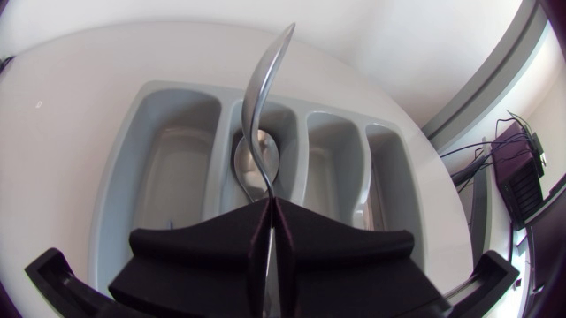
nearer item, the spot at pixel (348, 56) vs the organizer @ (169, 177): the organizer @ (169, 177)
lens-to-spot at pixel (346, 190) distance: 18.4 cm
the spot at pixel (414, 194) camera range: 16.8 cm
